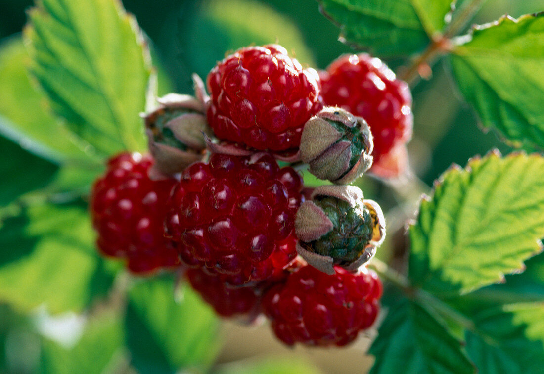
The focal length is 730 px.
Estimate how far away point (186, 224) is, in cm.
8.5
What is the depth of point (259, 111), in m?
0.085
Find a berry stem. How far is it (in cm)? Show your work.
Position in the image: (422, 295)
Opposite edges: (370, 263), (475, 330)
Size in pixels = sqrt((475 - 370)^2 + (330 - 263)^2) = 125 px
True size: about 1.8 cm
Depth = focal length * true size / size in pixels = 730 * 1.8 / 125 = 10.5 cm
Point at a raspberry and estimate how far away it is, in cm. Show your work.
Position in the image: (236, 216)
Opposite edges: (166, 220), (295, 211)
Size in pixels = sqrt((295 - 166)^2 + (220 - 211)^2) = 129 px
True size: about 1.5 cm
Depth = focal length * true size / size in pixels = 730 * 1.5 / 129 = 8.5 cm
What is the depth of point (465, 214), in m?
0.099
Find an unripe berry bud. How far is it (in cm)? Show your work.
Position in the image: (338, 228)
Opposite edges: (298, 242), (383, 214)
Size in pixels = sqrt((383 - 298)^2 + (242 - 214)^2) = 89 px
True size: about 1.0 cm
Depth = focal length * true size / size in pixels = 730 * 1.0 / 89 = 8.2 cm
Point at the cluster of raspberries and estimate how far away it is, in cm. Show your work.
Position in the image: (260, 193)
Opposite edges: (103, 254), (410, 123)
Size in pixels = sqrt((410 - 103)^2 + (254 - 123)^2) = 334 px
True size: about 4.0 cm
Depth = focal length * true size / size in pixels = 730 * 4.0 / 334 = 8.7 cm
